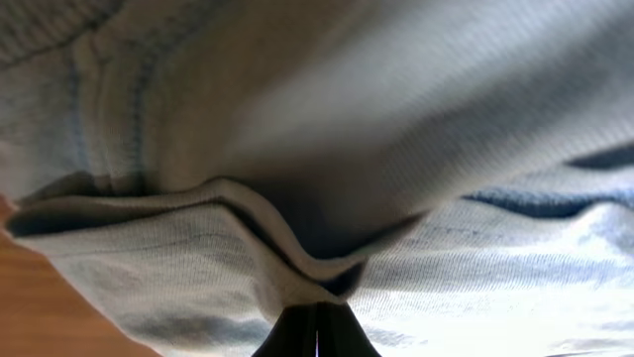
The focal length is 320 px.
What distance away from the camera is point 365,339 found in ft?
0.201

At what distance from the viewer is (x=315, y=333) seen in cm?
6.9

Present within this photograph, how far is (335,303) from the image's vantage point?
0.246ft
